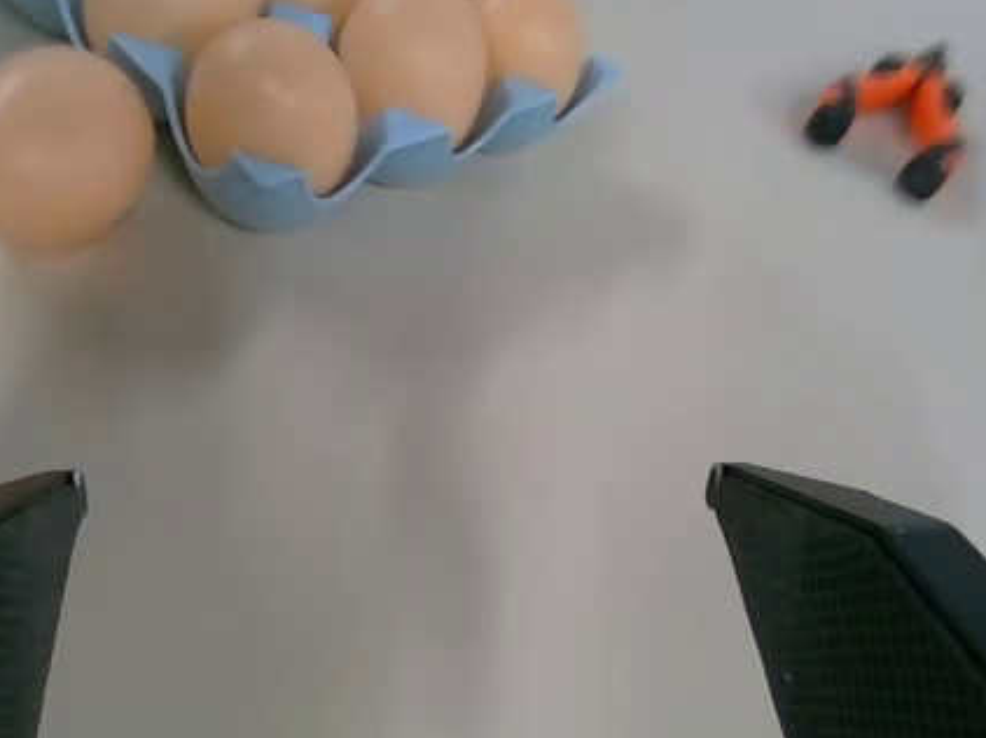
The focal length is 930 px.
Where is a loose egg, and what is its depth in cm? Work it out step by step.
Location: (50, 148)
Opposite edges: (1, 63), (102, 231)
Apparent span = √((102 − 1)² + (231 − 63)²) = 196 px
Real span ≈ 3.9 cm
Distance = focal length × real span ÷ apparent span = 930 × 3.9 ÷ 196 = 18.5 cm
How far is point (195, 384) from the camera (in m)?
0.208
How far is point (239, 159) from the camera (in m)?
0.212
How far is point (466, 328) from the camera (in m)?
0.242
